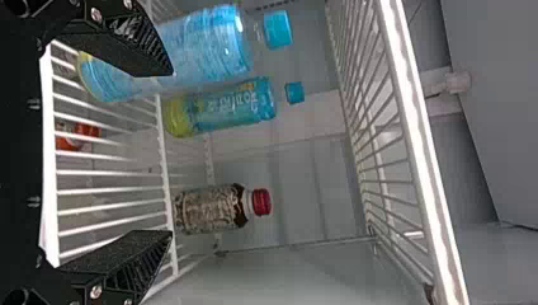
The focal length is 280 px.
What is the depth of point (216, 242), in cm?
51.5
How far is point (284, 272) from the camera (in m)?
0.345
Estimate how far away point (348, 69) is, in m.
0.423
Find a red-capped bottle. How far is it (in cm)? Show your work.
Location: (213, 209)
Edges: (174, 215), (269, 200)
Span in the image = sqrt((269 - 174)^2 + (215 - 200)^2) = 96 px
Actual span ≈ 13.1 cm
Distance from the camera = focal length * actual span / span in the image = 280 * 13.1 / 96 = 38.2 cm
